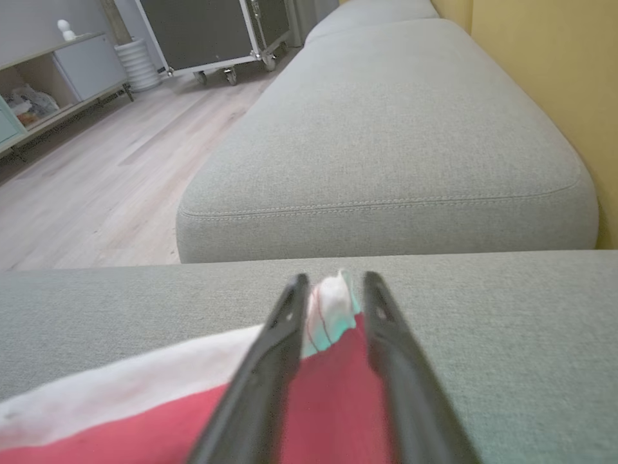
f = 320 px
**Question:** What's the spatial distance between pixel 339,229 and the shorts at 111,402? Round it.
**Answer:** about 0.3 meters

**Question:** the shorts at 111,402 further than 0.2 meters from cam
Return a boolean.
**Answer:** false

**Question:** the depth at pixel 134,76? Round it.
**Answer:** about 2.8 meters

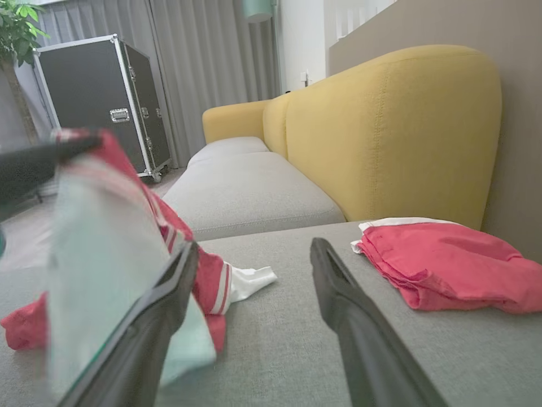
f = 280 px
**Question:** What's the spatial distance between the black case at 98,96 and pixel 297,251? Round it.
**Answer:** about 2.7 meters

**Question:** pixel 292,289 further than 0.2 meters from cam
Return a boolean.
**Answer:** true

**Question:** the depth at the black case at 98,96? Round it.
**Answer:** about 2.4 meters

